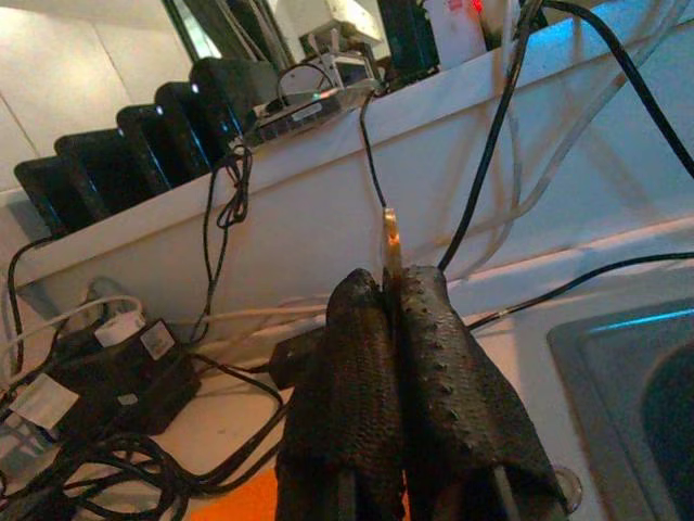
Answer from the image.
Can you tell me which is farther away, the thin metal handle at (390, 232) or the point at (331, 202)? the point at (331, 202)
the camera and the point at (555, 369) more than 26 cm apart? yes
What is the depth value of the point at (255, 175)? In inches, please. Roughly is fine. The depth is 17 in.
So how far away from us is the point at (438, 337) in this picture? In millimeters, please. Around 69 mm.
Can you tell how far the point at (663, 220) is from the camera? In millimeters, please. About 383 mm.
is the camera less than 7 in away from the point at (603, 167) no
